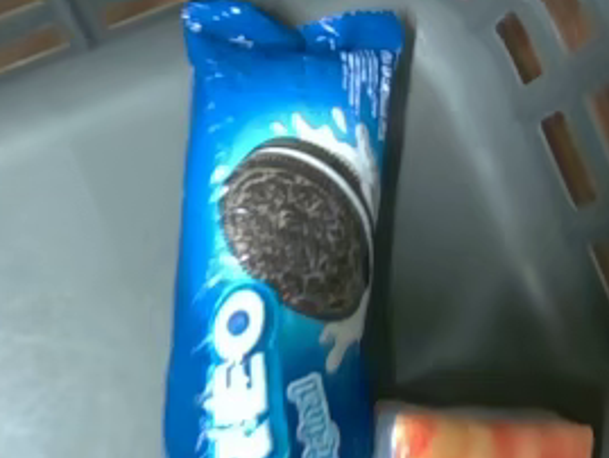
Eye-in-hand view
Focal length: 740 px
The camera's distance to pixel <397, 316> comes out to 8.4 inches.
In camera coordinates, pixel <175, 425> has a depth of 7.6 inches.
The z-distance from the camera to pixel <96, 78> is 8.4 inches.
